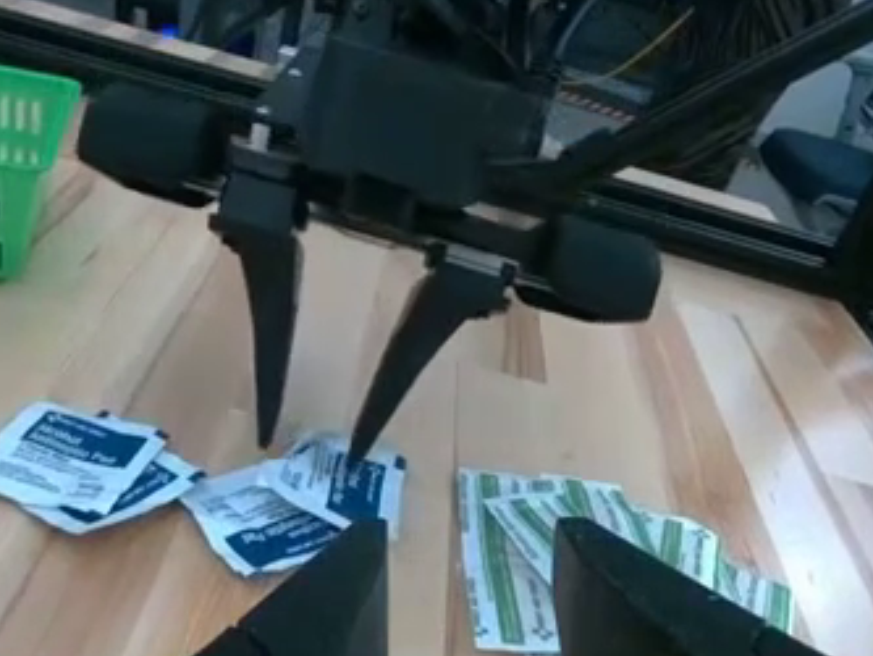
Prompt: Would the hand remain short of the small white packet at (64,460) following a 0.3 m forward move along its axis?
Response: No

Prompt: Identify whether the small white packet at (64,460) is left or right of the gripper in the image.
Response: Going by the photo, left.

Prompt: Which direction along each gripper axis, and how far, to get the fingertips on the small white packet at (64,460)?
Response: Move 0.119 m left, 0.052 m down and 0.155 m forward.

